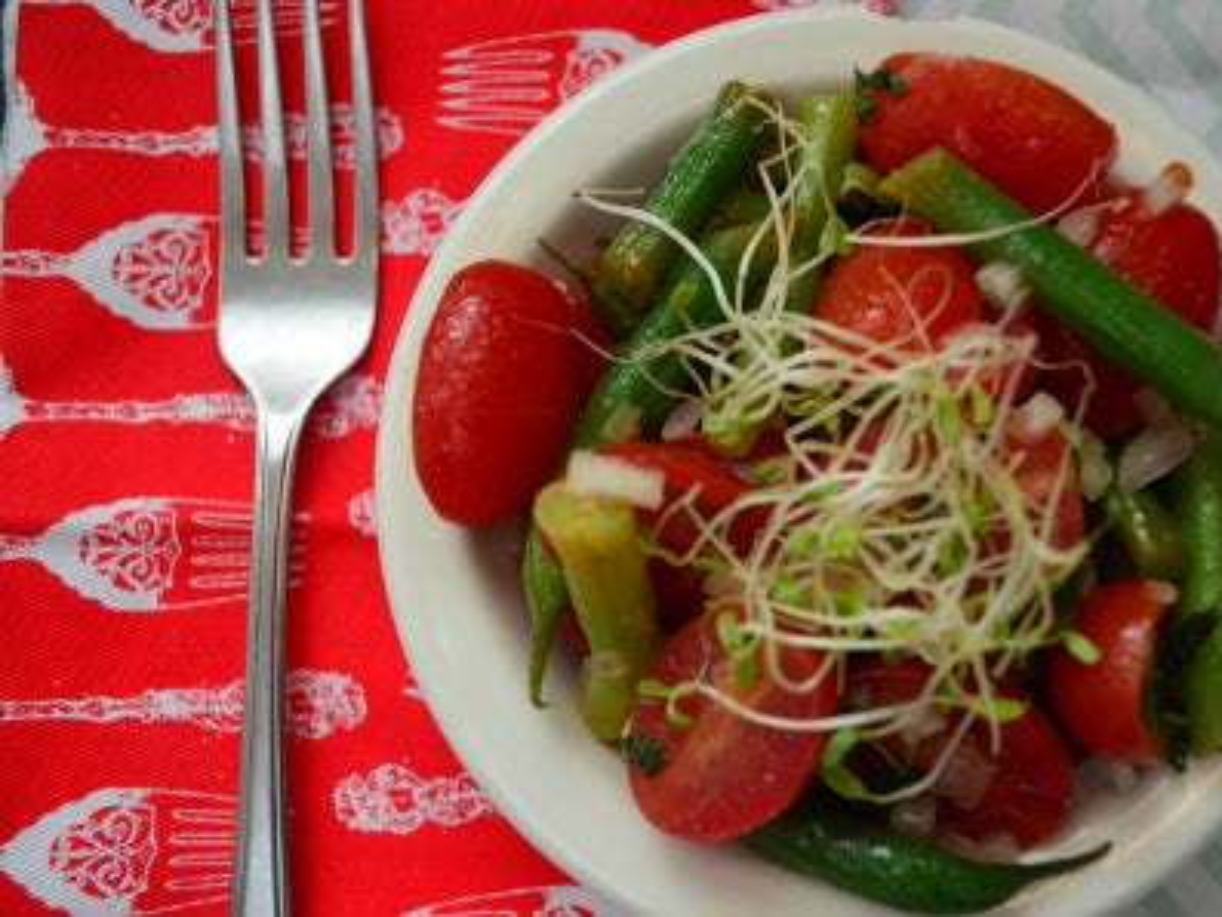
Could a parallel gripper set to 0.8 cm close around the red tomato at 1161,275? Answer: No.
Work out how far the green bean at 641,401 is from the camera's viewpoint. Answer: 30.5 cm, roughly.
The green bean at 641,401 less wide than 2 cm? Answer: Yes.
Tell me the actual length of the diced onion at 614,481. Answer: Estimated 1.2 cm.
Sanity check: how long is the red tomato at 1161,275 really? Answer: My estimate is 3.4 cm.
